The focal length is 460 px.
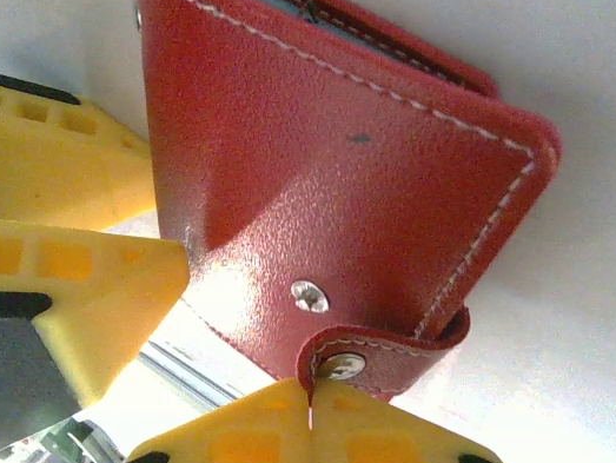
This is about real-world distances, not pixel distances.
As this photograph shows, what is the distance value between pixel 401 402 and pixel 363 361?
0.238ft

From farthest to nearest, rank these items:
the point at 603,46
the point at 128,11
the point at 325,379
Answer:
the point at 128,11 > the point at 325,379 > the point at 603,46

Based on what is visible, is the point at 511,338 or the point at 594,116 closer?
the point at 594,116

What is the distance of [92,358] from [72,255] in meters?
0.023

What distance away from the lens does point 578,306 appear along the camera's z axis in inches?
3.47

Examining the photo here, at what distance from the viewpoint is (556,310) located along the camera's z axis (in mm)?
92

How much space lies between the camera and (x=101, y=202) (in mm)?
140

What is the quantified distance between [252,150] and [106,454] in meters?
0.819

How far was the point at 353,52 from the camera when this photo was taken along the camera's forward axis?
0.060 metres

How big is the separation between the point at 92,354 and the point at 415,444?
6.8 centimetres

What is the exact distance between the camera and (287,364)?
4.63 inches

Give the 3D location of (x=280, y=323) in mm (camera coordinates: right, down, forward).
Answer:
(-6, 21, 108)

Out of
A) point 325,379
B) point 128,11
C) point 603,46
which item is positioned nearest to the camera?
point 603,46

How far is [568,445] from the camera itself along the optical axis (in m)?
0.115

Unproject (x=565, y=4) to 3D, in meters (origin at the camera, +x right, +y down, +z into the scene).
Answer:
(0.034, -0.030, 0.061)

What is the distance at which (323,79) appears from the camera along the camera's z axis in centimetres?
6.4

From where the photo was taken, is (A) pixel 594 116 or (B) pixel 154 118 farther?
(B) pixel 154 118

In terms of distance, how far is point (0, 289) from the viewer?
0.275ft

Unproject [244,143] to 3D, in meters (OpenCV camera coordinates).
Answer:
(-0.011, -0.015, 0.081)

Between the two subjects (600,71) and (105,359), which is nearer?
(600,71)

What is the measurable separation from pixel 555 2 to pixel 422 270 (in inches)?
1.63

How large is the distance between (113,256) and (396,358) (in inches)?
2.51

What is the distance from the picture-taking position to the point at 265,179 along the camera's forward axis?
0.271ft
